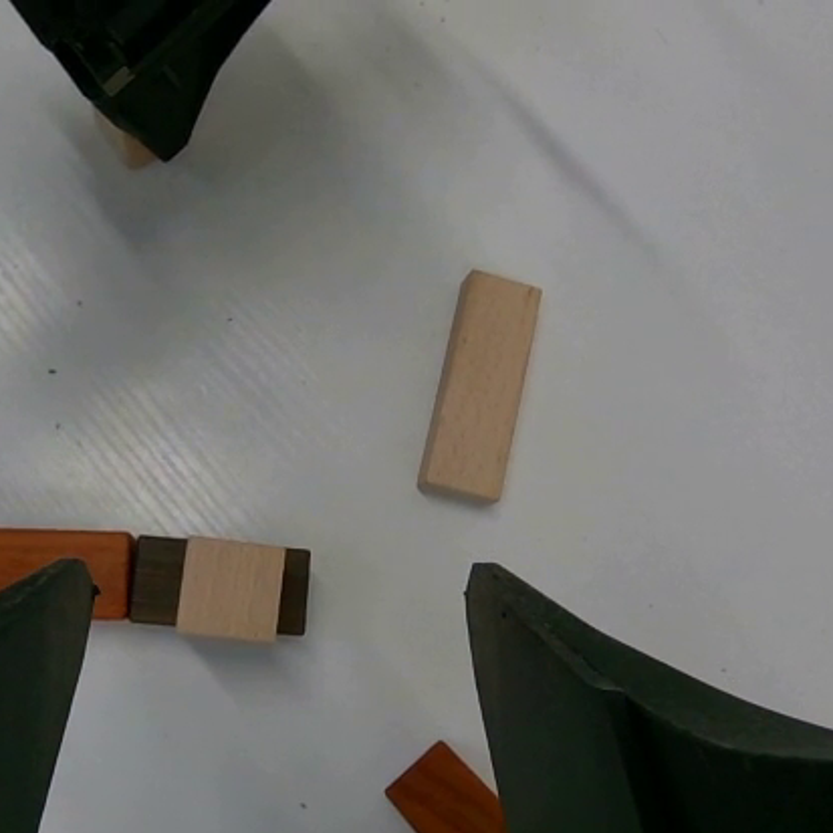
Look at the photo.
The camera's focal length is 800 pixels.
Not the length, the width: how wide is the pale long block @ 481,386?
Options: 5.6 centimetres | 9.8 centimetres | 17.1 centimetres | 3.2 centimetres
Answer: 3.2 centimetres
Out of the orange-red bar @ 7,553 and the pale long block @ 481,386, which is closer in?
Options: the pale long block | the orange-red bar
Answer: the orange-red bar
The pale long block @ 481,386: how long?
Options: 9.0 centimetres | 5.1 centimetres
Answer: 9.0 centimetres
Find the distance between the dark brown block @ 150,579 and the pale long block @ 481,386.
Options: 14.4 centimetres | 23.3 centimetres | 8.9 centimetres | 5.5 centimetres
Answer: 14.4 centimetres
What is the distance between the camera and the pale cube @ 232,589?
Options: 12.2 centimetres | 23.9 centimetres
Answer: 23.9 centimetres
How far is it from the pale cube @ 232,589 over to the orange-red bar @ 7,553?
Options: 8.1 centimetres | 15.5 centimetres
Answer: 8.1 centimetres
